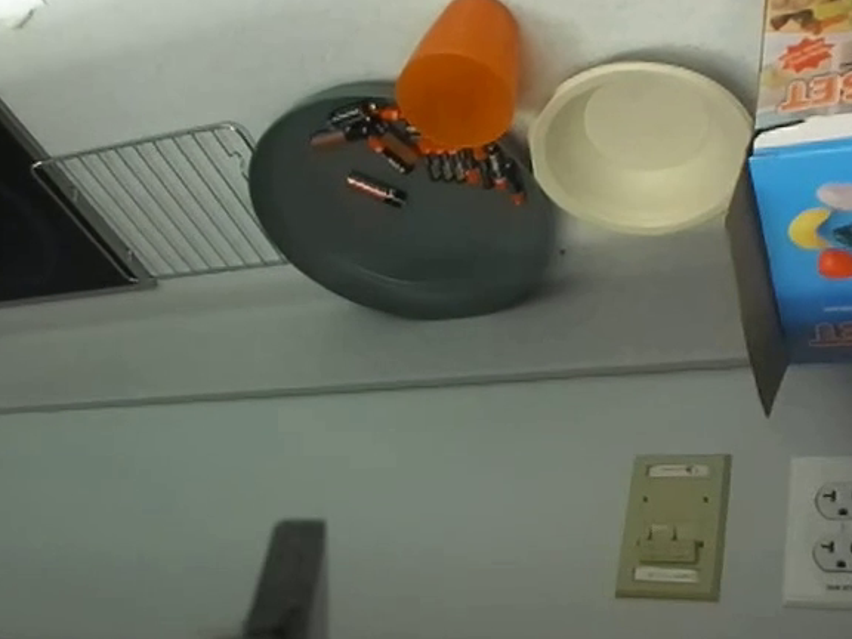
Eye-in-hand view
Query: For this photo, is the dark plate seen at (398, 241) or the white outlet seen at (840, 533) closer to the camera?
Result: the white outlet
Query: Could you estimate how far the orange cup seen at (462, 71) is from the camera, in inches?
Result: approx. 27.0 in
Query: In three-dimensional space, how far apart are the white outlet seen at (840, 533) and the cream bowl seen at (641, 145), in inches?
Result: approx. 12.2 in
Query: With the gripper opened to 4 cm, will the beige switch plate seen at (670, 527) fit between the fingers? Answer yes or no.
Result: no
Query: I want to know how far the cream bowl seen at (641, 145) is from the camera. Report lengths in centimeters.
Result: approx. 79.9 cm
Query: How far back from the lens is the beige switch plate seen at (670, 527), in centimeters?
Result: approx. 76.7 cm
